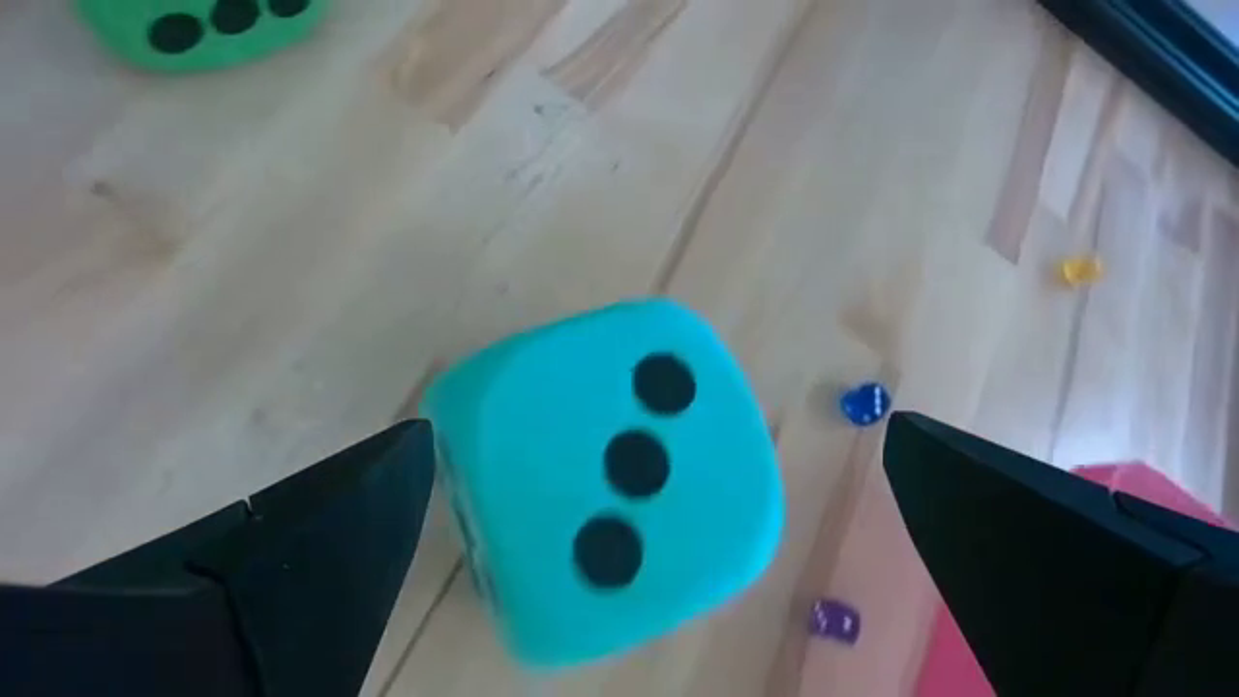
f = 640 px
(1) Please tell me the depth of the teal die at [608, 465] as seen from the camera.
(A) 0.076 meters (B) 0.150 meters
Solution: (B)
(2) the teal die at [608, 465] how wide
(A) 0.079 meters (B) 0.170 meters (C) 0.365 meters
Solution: (A)
